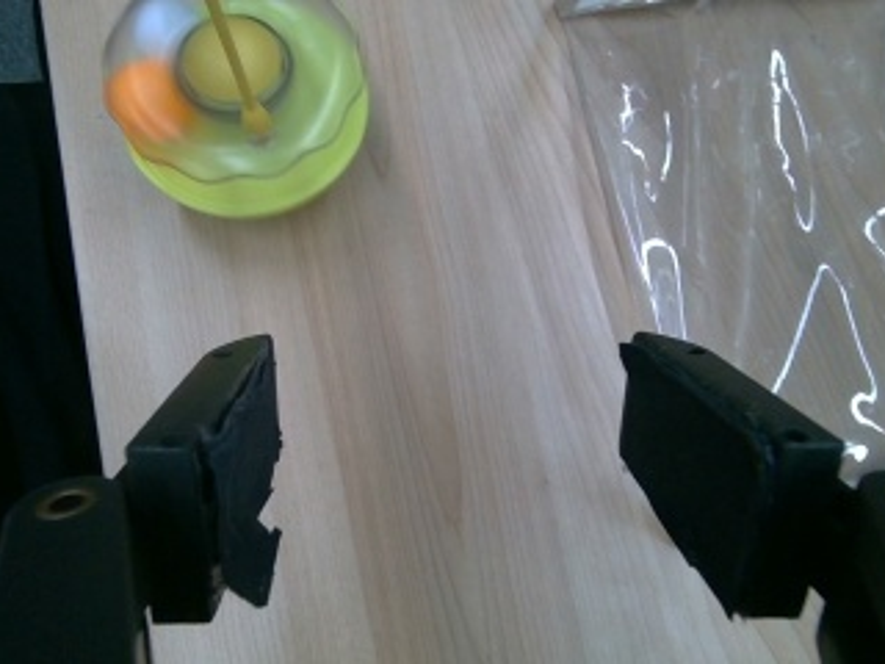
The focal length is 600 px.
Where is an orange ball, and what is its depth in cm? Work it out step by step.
Position in the image: (150, 109)
Endpoints: (127, 64), (167, 139)
Size in pixels = sqrt((167 - 127)^2 + (139 - 64)^2) = 85 px
Actual size ≈ 2.8 cm
Distance from the camera = focal length * actual size / size in pixels = 600 * 2.8 / 85 = 19.8 cm
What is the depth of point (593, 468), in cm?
23.8
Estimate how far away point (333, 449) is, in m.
0.227
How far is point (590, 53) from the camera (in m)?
0.277
